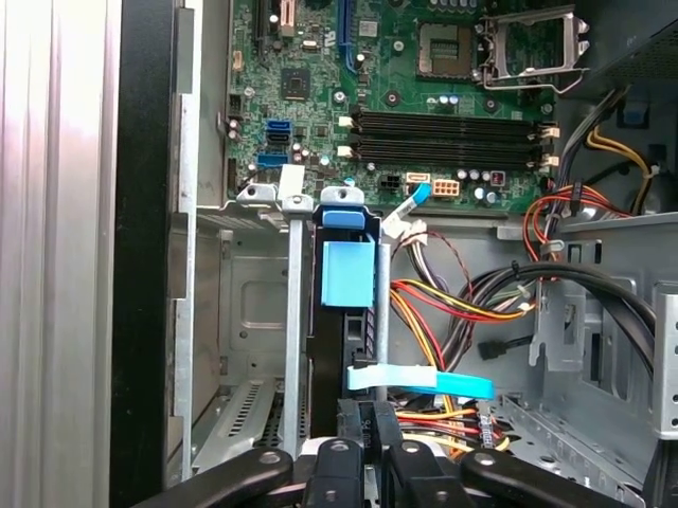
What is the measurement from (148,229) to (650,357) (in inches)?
9.26

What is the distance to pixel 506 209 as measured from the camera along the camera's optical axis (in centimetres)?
31.8

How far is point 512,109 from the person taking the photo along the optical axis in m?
0.317

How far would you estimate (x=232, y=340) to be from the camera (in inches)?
12.61

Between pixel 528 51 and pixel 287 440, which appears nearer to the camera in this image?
pixel 287 440

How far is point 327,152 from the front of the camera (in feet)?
1.012

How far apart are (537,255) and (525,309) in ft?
0.207

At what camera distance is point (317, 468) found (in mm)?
102

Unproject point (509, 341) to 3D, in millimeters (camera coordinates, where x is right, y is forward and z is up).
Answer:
(134, 330, -65)

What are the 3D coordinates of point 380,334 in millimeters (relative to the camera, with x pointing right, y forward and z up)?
(18, 179, -32)

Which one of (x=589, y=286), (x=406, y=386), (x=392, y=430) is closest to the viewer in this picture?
(x=392, y=430)

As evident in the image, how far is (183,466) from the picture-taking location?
0.157 metres

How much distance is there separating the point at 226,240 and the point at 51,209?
0.137 metres

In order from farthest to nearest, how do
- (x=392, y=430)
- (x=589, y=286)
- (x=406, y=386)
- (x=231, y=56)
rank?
1. (x=231, y=56)
2. (x=589, y=286)
3. (x=406, y=386)
4. (x=392, y=430)

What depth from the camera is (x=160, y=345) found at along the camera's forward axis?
0.149 m

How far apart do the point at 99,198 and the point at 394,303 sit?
238 millimetres

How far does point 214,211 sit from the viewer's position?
0.176 m

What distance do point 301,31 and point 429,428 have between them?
289 millimetres

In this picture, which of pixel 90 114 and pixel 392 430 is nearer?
pixel 392 430

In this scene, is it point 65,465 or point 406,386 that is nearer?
point 406,386

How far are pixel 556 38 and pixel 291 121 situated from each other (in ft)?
0.676

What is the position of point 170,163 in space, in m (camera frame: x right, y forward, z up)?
(-0.061, 0.150, 0.035)

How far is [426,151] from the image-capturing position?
0.308 meters
